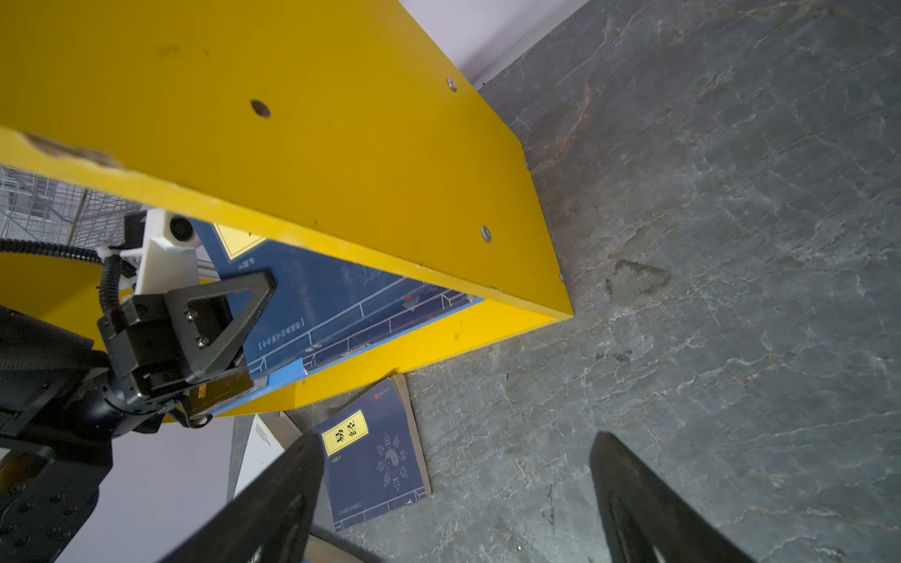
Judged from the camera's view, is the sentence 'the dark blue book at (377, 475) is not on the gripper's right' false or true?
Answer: true
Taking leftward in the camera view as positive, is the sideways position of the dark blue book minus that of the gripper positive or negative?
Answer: positive
